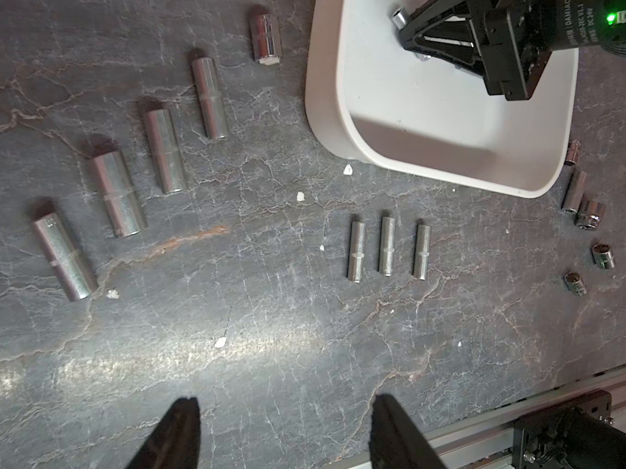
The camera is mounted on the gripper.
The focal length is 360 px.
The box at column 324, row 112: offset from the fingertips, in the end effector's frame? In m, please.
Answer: 0.027 meters to the right, 0.033 meters up, 0.179 meters forward
